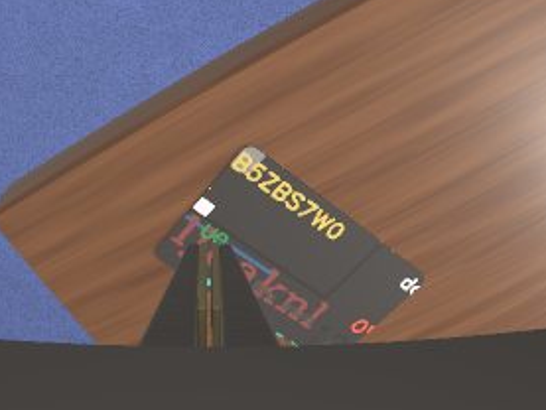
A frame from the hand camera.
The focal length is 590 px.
Input: At what distance from the camera does pixel (231, 170) appear? In centimeters, please. Return JSON.
Output: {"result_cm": 19.1}
Input: How far is the card seen at (296, 253) from me, looking through this camera? In centimeters, please. Return JSON.
Output: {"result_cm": 20.7}
Input: Where along the depth axis is pixel (146, 312), counting from the camera? In centimeters, please. Return JSON.
Output: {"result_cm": 21.8}
